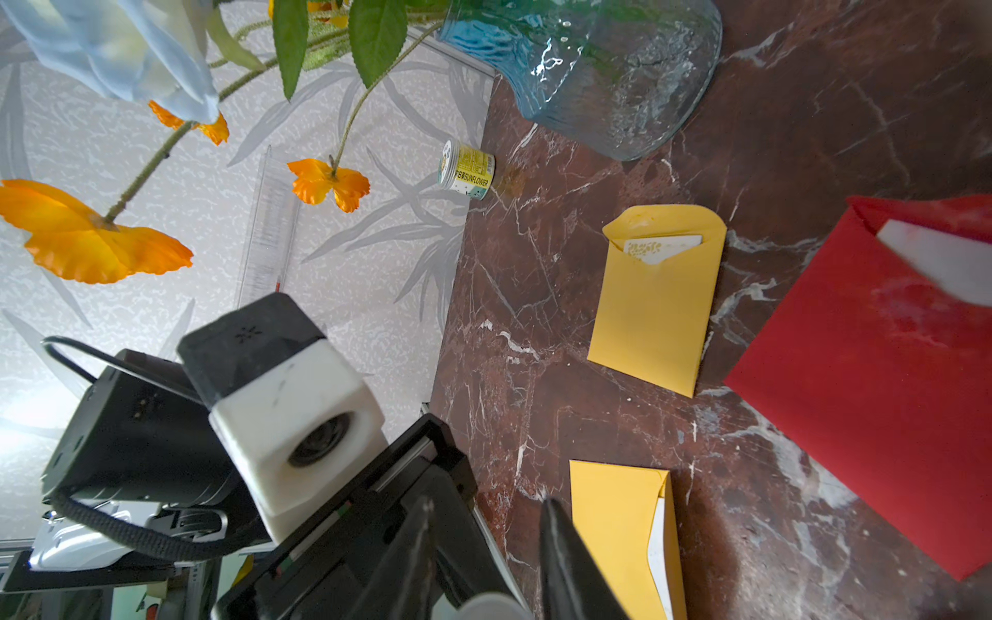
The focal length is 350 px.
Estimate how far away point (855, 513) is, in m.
0.163
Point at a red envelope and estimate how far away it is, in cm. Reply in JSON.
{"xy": [863, 369], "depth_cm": 16.6}
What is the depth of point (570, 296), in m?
0.383
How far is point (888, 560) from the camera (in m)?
0.152
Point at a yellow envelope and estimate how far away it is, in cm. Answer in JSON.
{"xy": [656, 300], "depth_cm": 27.7}
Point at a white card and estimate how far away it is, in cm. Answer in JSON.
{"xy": [652, 248], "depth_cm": 28.7}
